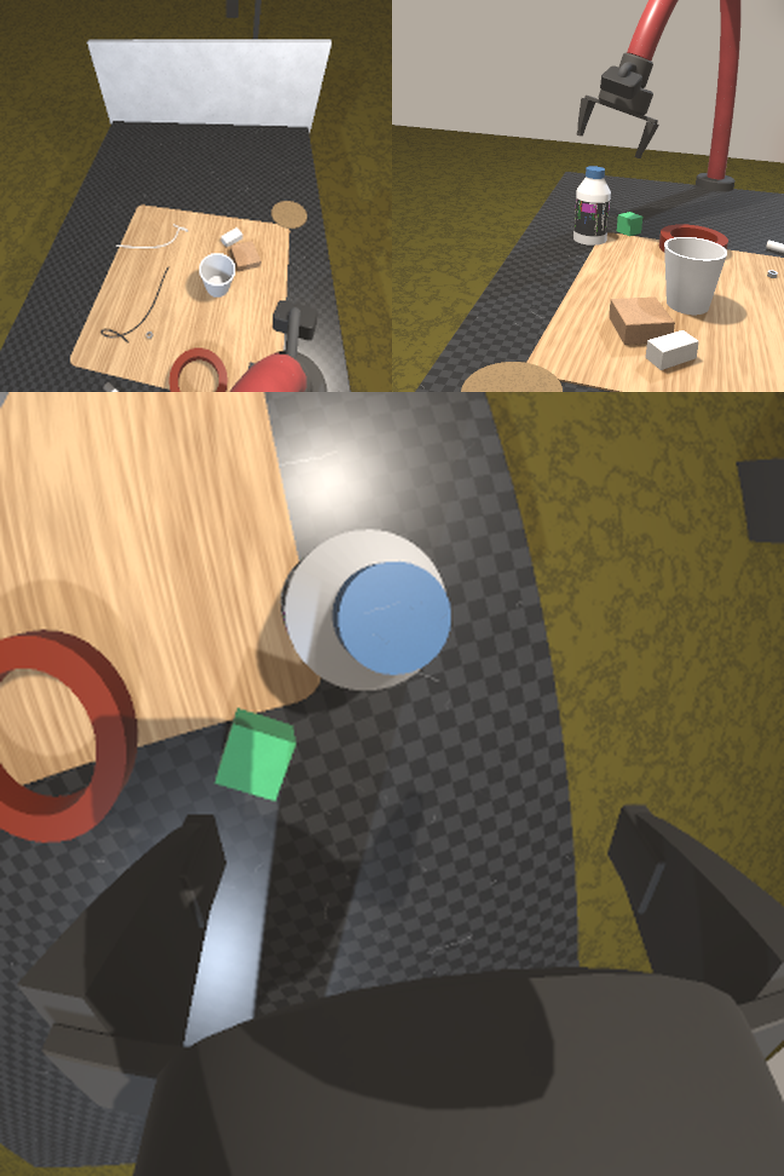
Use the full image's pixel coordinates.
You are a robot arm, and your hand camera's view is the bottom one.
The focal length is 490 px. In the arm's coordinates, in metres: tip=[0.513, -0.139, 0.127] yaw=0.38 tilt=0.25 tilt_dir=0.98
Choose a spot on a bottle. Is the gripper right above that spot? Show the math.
Bottle: pixel (371, 610)
Where the gripper would land: (337, 696)
Offset right in the picture ≈ -0.006 m (measured parallel to the ground, though from here the point appears right of the landing spot)
Offset up in the picture ≈ 0.051 m
Picture right, in the arm's axes = (cos(yaw), sin(yaw)) = (cos(0.38), sin(0.38)) = (0.929, 0.371)
Picture up, in the arm's axes = (-sin(yaw), cos(yaw)) = (-0.371, 0.929)
Move = offset right · picture right + offset up · picture up = -0.006 · (0.929, 0.371) + 0.051 · (-0.371, 0.929) = (-0.024, 0.045) m
New position = tip + move = (0.513, -0.139) + (-0.024, 0.045) = (0.489, -0.094) m
Length of the move = √((-0.024)² + 0.045²) = 0.051 m
Lined up (within 0.02 m)? 0.051 ≥ 0.02, so no
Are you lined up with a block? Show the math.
Block: pixel (255, 754)
Where the gripper would land: (337, 696)
Offset right in the picture ≈ -0.043 m
Offset up in the picture ≈ -0.016 m
Picture right, in the arm's axes = (cos(yaw), sin(yaw)) = (cos(0.38), sin(0.38)) = (0.929, 0.371)
Picture up, in the arm's axes = (-sin(yaw), cos(yaw)) = (-0.371, 0.929)
Move = offset right · picture right + offset up · picture up = -0.043 · (0.929, 0.371) + (-0.016) · (-0.371, 0.929) = (-0.034, -0.031) m
New position = tip + move = (0.513, -0.139) + (-0.034, -0.031) = (0.479, -0.170) m
Length of the move = √((-0.034)² + (-0.031)²) = 0.046 m
Lined up (within 0.02 m)? 0.046 ≥ 0.02, so no
